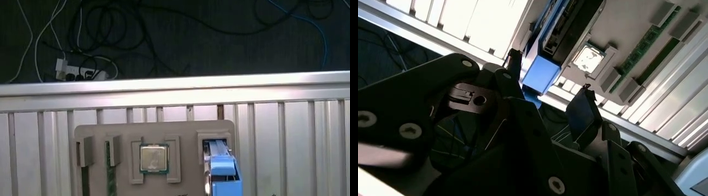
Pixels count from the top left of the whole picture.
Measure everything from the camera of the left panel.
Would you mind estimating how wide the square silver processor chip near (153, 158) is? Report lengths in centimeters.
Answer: 3.5
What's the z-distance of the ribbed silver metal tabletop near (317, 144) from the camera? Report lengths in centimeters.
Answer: 32.6
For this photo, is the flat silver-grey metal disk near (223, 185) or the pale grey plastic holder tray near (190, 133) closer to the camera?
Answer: flat silver-grey metal disk
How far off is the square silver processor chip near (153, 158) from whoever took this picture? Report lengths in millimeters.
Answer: 308
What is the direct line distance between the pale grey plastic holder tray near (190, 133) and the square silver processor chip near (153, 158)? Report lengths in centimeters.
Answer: 5.5
